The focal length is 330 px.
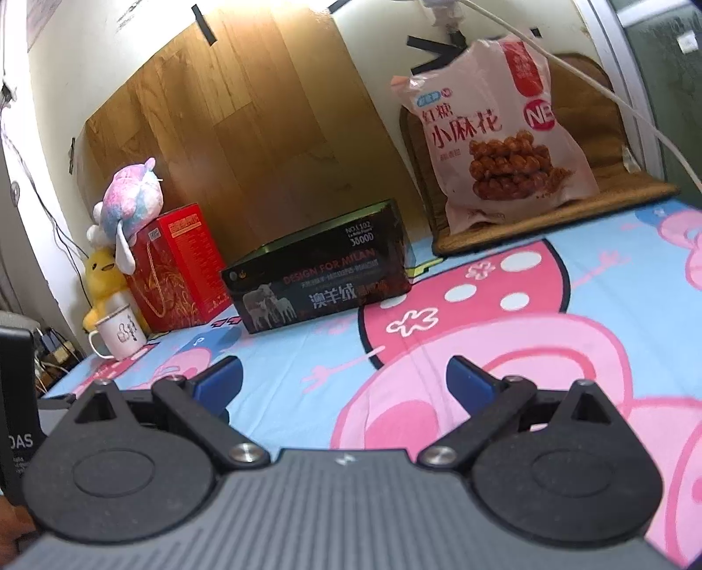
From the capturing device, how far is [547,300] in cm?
18.9

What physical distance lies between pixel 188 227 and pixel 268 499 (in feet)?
1.783

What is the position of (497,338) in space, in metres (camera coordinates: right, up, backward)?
(0.093, -0.033, -0.182)

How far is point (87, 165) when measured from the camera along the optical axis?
1.952ft

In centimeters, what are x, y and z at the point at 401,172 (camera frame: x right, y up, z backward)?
(7.8, 15.4, -42.9)

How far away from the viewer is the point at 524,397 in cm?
7.2

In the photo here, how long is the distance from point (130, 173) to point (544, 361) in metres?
0.650

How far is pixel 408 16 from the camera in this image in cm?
32.1

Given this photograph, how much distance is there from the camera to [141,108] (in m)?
0.503

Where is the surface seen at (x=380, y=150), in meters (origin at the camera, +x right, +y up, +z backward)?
(0.049, 0.183, -0.422)

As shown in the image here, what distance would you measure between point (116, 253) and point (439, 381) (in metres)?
0.546

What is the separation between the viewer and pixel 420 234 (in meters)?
0.458

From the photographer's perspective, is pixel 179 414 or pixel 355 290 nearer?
pixel 179 414

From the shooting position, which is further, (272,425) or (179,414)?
(272,425)

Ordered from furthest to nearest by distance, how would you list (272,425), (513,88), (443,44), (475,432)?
(443,44) > (513,88) > (272,425) > (475,432)

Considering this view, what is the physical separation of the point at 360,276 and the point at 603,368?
0.216m

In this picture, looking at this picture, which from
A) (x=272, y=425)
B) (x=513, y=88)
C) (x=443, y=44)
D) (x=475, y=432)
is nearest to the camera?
(x=475, y=432)

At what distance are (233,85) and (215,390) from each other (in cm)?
52.0

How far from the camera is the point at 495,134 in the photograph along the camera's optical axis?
28.6cm

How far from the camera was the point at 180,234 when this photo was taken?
48.8 cm

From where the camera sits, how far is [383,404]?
174 mm

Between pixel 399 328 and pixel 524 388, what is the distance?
0.552 ft
